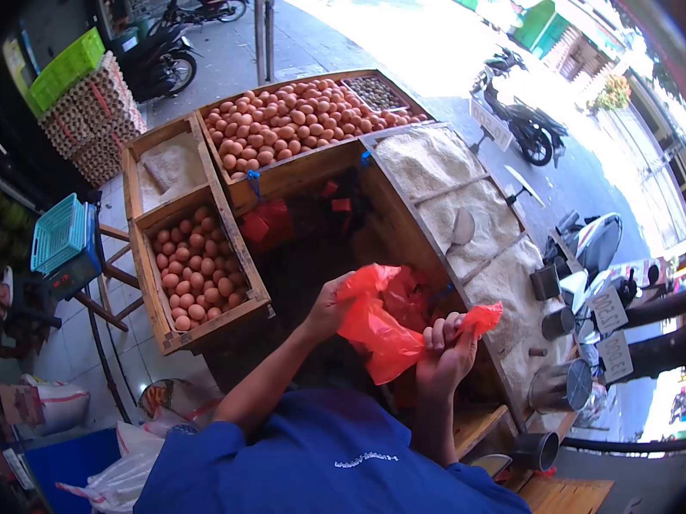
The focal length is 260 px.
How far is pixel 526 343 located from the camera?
0.722 m

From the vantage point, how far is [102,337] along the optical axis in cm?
112.1

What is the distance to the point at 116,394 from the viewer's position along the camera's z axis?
3.436 ft

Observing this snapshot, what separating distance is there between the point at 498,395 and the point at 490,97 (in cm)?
340.3

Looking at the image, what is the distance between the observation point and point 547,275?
76.9 cm

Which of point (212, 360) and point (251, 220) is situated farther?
point (212, 360)

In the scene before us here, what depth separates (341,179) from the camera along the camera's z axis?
40.97 inches

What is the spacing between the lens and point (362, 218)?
3.801 feet

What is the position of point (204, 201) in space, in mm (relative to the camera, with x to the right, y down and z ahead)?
(-425, -175, 723)

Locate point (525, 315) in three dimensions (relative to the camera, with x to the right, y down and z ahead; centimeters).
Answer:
(62.6, 19.2, 72.9)

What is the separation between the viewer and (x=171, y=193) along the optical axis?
812 mm

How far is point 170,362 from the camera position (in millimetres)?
1241

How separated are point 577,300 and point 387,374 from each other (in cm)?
137.1

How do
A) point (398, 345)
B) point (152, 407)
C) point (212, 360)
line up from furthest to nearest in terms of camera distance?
point (212, 360)
point (152, 407)
point (398, 345)

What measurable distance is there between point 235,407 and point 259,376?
0.072 meters

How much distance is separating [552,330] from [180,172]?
61.44 inches

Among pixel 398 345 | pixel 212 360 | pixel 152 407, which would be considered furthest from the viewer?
pixel 212 360

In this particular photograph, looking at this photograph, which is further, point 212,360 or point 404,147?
point 212,360

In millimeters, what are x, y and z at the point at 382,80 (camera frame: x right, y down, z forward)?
(212, -954, 1175)

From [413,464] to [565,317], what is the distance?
0.859 m

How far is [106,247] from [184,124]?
1.092 meters

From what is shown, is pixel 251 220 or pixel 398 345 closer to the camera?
pixel 398 345

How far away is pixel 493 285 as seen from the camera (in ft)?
2.485
